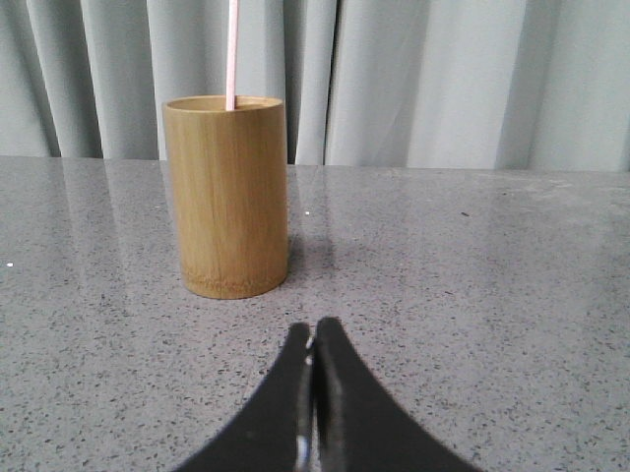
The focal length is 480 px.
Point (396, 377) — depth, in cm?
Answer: The depth is 26.0 centimetres.
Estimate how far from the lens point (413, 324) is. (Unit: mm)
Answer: I'd estimate 307 millimetres.
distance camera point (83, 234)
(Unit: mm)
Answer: Close to 444 millimetres.
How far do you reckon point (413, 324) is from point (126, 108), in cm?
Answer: Roughly 57.4 centimetres.
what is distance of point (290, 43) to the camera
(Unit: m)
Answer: 0.657 metres or so.
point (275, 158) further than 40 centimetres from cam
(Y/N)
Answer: N.
